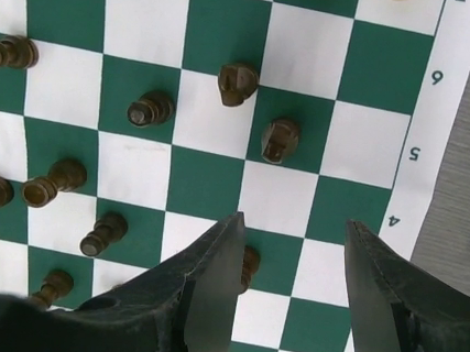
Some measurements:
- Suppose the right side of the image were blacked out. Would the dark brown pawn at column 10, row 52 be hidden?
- No.
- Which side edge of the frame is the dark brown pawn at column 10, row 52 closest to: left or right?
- Left.
